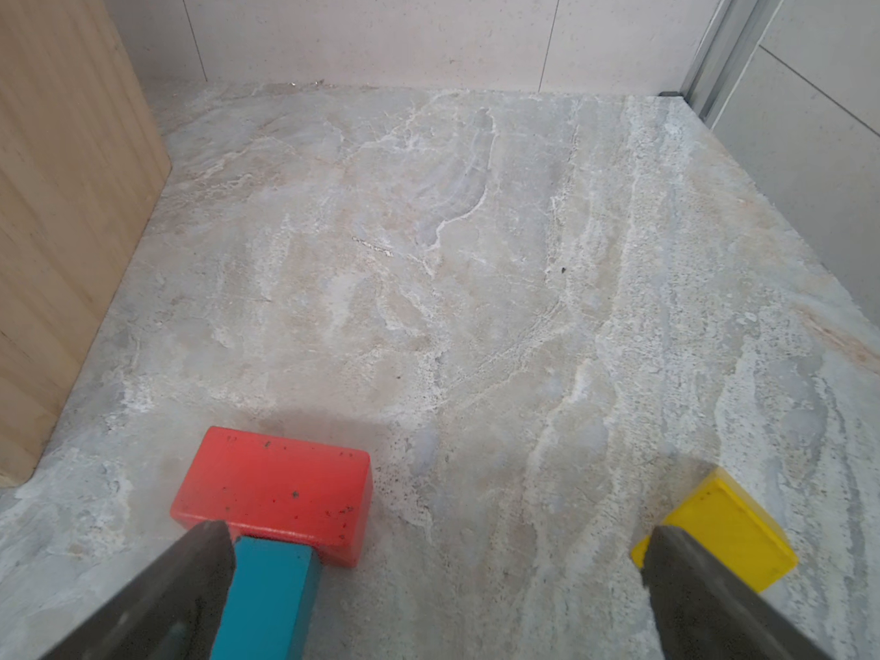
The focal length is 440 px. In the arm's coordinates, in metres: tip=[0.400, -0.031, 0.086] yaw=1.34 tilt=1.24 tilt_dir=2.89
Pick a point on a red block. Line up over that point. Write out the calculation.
Red block: pixel (277, 495)
Going straight down, the gripper lands at: (430, 616)
Error right in the image ≈ -0.052 m
Error up in the image ≈ 0.025 m
Image right, in the arm's axes = (cos(yaw), sin(yaw)) = (cos(1.34), sin(1.34)) = (0.229, 0.973)
Image up, in the arm's axes = (-sin(yaw), cos(yaw)) = (-0.973, 0.229)
Move = error right × image right + error up × image up = -0.052 × (0.229, 0.973) + 0.025 × (-0.973, 0.229) = (-0.036, -0.045) m
Goal = tip + move = (0.400, -0.031) + (-0.036, -0.045) = (0.364, -0.076) m
Length of the move = √((-0.036)² + (-0.045)²) = 0.058 m
Already lined up (within 0.02 m)? 0.058 ≥ 0.02, so no
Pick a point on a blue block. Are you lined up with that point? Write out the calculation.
Blue block: pixel (270, 589)
Going straight down, the gripper lands at: (430, 616)
Error right in the image ≈ -0.049 m
Error up in the image ≈ 0.002 m
Image right, in the arm's axes = (cos(yaw), sin(yaw)) = (cos(1.34), sin(1.34)) = (0.229, 0.973)
Image up, in the arm's axes = (-sin(yaw), cos(yaw)) = (-0.973, 0.229)
Move = error right × image right + error up × image up = -0.049 × (0.229, 0.973) + 0.002 × (-0.973, 0.229) = (-0.013, -0.047) m
Goal = tip + move = (0.400, -0.031) + (-0.013, -0.047) = (0.387, -0.078) m
Length of the move = √((-0.013)² + (-0.047)²) = 0.049 m
Lined up (within 0.02 m)? 0.049 ≥ 0.02, so no
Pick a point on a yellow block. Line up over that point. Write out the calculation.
Yellow block: pixel (722, 528)
Going straight down, the gripper lands at: (430, 616)
Error right in the image ≈ 0.099 m
Error up in the image ≈ 0.020 m
Image right, in the arm's axes = (cos(yaw), sin(yaw)) = (cos(1.34), sin(1.34)) = (0.229, 0.973)
Image up, in the arm's axes = (-sin(yaw), cos(yaw)) = (-0.973, 0.229)
Move = error right × image right + error up × image up = 0.099 × (0.229, 0.973) + 0.020 × (-0.973, 0.229) = (0.003, 0.101) m
Goal = tip + move = (0.400, -0.031) + (0.003, 0.101) = (0.403, 0.070) m
Length of the move = √(0.003² + 0.101²) = 0.101 m
Already lined up (within 0.02 m)? 0.101 ≥ 0.02, so no
